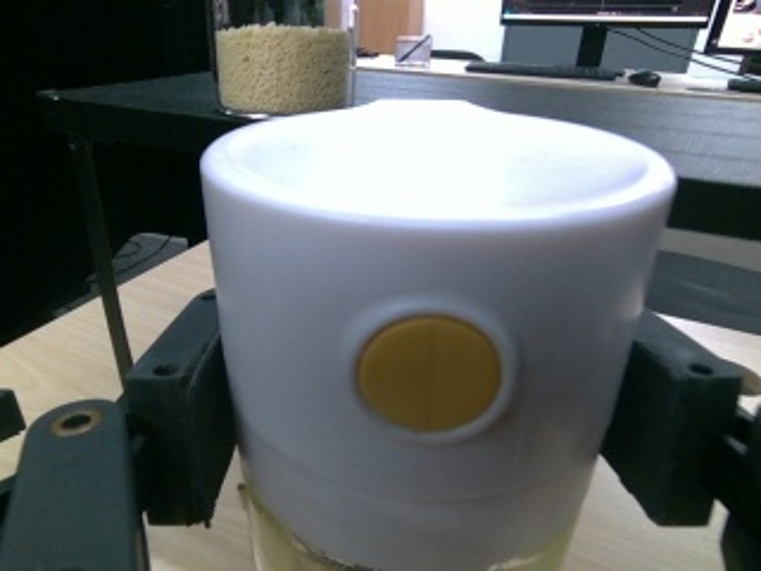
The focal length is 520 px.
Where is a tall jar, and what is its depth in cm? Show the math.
Location: (281, 44)
Edge pixels: (215, 58), (353, 58)
Span in pixels = 353 - 215 = 138 px
Physical span ~ 5.4 cm
Distance from the camera = focal length * physical span / span in pixels = 520 * 5.4 / 138 = 20.3 cm
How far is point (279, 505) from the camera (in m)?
0.074
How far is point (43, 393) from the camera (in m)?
0.379
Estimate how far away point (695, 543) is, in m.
0.284
